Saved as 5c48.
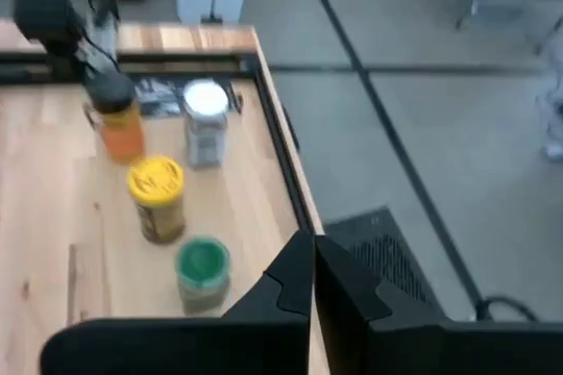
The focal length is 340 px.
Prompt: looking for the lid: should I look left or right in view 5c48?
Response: Left.

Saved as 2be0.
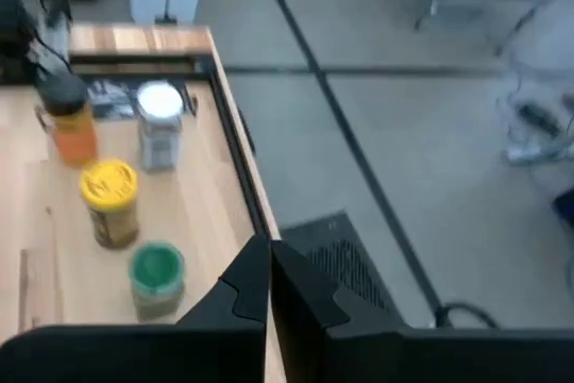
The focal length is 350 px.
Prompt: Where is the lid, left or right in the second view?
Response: Left.

